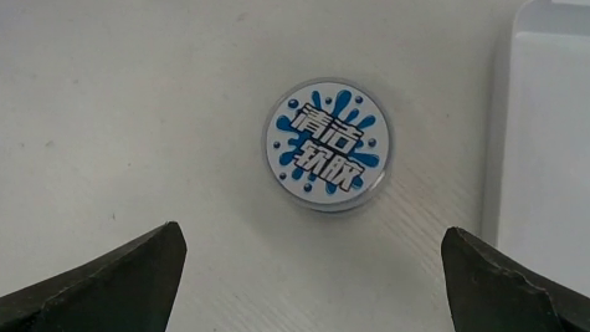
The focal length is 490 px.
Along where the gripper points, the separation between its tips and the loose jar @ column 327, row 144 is 8cm.
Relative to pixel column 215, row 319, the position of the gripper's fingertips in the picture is higher.
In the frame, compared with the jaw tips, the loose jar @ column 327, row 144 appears higher.
